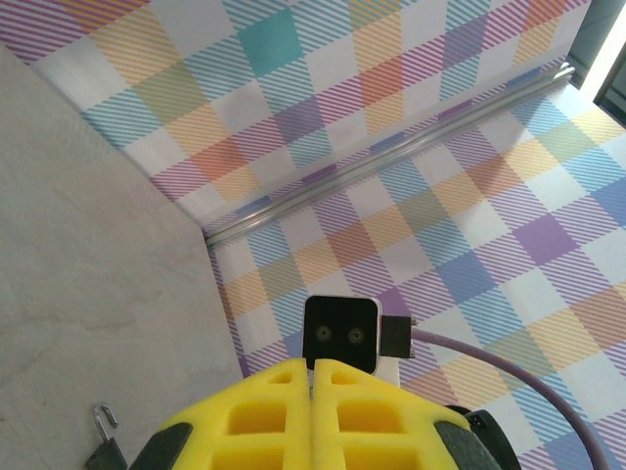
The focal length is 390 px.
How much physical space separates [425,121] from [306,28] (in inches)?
16.43

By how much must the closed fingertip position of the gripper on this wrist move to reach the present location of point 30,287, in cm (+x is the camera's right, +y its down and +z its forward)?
(-23.3, 0.8, 22.6)

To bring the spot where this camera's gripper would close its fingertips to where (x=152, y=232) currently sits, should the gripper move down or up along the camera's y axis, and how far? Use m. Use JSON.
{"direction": "up", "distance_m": 0.041}

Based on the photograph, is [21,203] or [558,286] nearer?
[21,203]

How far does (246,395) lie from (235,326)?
80.9 centimetres

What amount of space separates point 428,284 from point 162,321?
0.526 metres

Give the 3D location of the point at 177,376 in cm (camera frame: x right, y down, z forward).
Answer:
(-16.4, 17.7, 48.3)

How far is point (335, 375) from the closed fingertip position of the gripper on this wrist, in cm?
1.3

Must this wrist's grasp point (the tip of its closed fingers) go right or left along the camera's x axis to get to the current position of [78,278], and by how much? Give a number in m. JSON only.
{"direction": "left", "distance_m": 0.231}

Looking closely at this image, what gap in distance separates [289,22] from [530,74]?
0.649 m

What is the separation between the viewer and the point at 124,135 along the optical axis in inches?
24.58

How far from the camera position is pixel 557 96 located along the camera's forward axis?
904 mm

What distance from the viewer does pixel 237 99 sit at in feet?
2.158

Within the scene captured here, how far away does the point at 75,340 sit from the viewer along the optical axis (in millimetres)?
341

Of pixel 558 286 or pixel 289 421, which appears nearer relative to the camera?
pixel 289 421

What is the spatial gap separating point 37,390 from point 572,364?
2.567ft

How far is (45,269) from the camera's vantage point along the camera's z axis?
34.4cm

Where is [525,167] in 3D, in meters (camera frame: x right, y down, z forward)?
(0.485, -0.152, 0.848)

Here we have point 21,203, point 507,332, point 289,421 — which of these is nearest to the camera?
point 289,421

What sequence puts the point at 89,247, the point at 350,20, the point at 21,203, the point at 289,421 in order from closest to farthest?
the point at 289,421, the point at 21,203, the point at 89,247, the point at 350,20

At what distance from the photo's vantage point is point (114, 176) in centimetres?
56.7

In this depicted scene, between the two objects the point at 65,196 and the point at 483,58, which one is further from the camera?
the point at 483,58

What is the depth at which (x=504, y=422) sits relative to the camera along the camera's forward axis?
660 mm

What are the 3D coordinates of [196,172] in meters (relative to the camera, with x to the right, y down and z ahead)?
(-0.220, -0.125, 0.758)

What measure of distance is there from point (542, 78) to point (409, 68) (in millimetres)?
397

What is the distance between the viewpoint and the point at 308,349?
0.208 m

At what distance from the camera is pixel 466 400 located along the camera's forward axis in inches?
27.04
